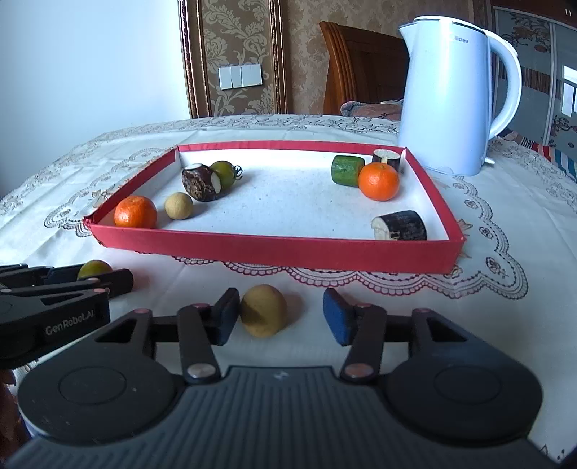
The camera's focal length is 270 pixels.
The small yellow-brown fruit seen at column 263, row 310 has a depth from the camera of 6 in.
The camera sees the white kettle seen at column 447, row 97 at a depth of 11 in.
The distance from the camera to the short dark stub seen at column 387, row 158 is 11 in.
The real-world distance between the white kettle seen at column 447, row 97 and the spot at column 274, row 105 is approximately 35 in.
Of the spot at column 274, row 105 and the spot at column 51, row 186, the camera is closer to the spot at column 51, row 186.
